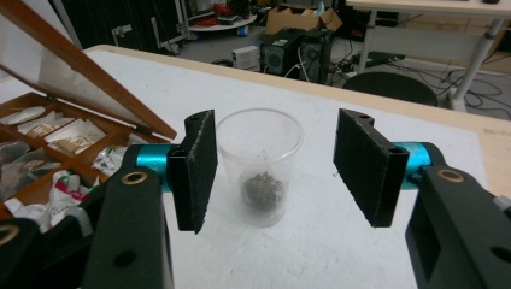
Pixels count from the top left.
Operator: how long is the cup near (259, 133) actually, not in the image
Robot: 10.0 centimetres.
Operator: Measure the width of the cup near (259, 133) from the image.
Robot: 5.4 centimetres.
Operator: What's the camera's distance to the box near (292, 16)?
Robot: 238.5 centimetres.
